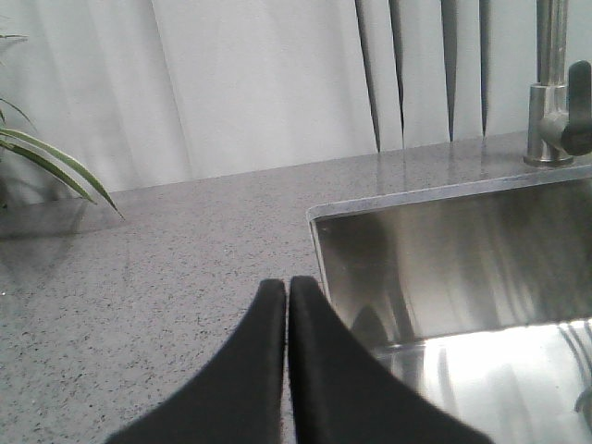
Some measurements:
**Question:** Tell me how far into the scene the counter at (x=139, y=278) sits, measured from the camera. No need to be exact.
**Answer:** The depth is 16in.

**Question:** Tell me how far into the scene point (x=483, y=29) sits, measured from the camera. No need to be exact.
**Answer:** The depth is 25in.

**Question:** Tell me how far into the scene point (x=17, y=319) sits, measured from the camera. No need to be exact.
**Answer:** The depth is 15in.

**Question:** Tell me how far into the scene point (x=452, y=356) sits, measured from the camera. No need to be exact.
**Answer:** The depth is 20in.

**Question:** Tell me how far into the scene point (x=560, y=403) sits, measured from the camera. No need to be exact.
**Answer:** The depth is 18in.

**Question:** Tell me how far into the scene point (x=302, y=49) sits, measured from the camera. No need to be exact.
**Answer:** The depth is 24in.

